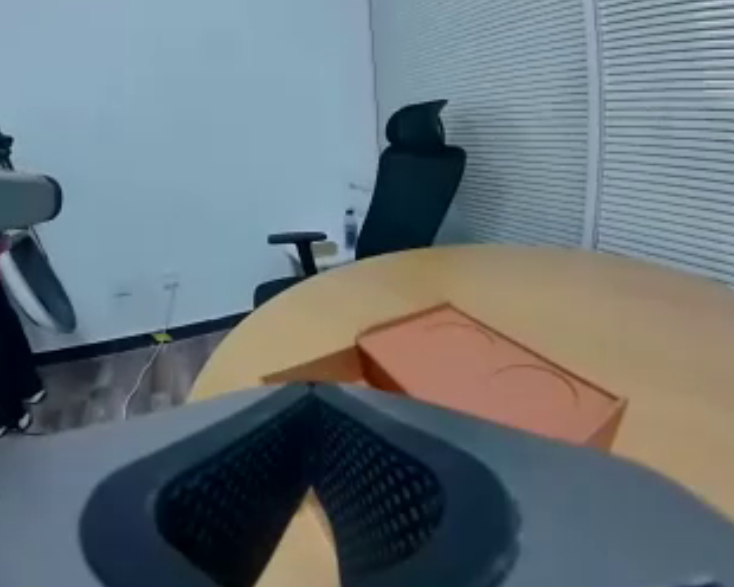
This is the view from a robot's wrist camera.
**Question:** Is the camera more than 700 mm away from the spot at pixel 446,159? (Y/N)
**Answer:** Y

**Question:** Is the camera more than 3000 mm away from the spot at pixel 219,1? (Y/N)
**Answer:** N

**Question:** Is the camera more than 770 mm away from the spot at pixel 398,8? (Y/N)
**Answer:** Y

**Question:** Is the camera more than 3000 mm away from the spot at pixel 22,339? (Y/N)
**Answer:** N

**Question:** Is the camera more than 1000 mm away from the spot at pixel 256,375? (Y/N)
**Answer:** N

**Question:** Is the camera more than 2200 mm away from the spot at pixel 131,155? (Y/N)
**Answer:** N

